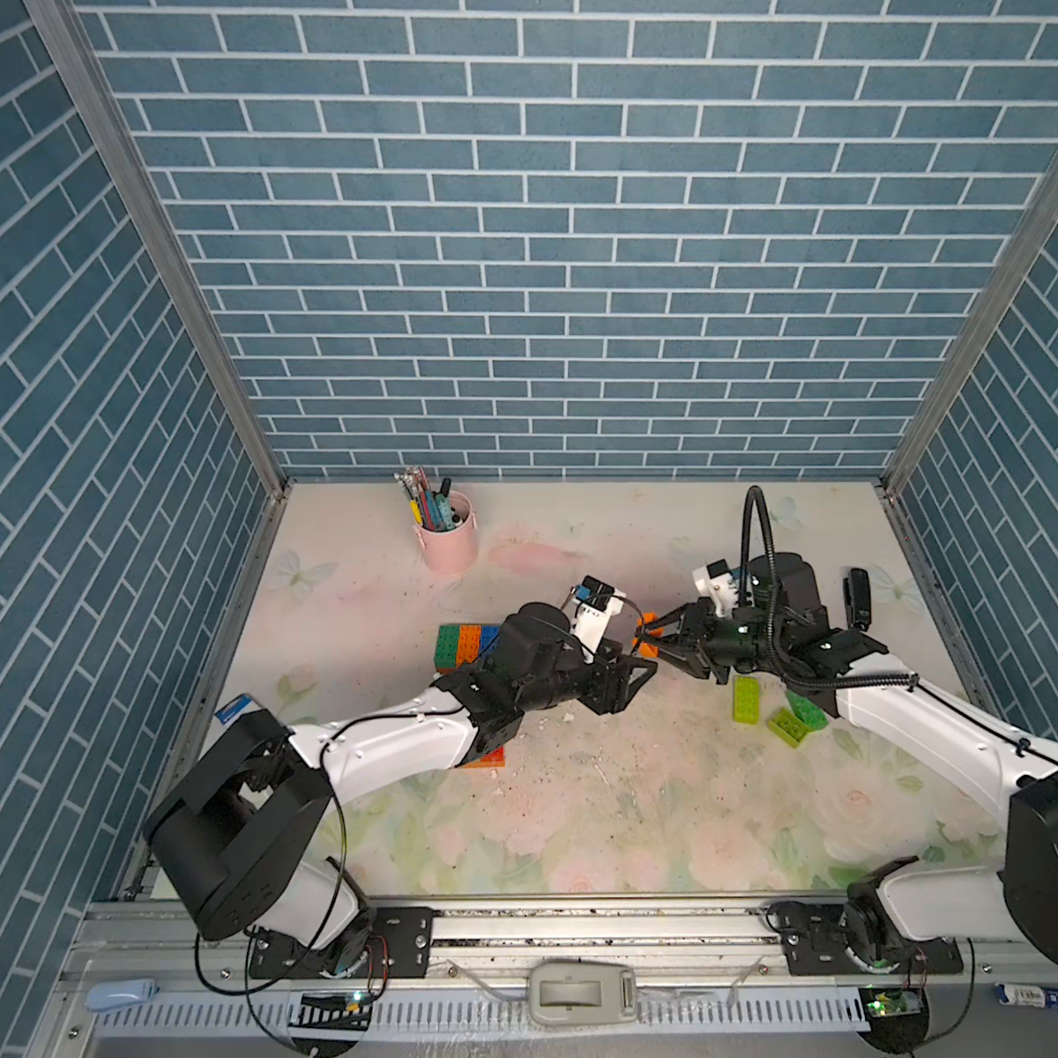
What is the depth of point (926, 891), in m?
0.59
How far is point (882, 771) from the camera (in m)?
0.89
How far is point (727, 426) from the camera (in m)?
1.17
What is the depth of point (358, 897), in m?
0.65
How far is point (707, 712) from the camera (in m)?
0.94
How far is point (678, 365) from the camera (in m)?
1.08
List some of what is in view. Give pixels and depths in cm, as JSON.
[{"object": "lime tilted lego brick", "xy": [784, 723], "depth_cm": 91.2}, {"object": "pink pen cup", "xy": [446, 552], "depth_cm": 105.5}]
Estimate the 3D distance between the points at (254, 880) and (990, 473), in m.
1.09
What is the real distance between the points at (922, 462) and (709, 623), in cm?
71.4
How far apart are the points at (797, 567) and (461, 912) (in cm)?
57.2
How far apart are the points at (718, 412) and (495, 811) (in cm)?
74.8
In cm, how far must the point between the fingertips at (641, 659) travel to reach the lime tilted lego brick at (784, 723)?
25.6
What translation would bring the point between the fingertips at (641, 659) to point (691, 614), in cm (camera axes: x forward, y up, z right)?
-4.9, 6.2, 5.3
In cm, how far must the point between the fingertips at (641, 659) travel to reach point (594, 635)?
10.7
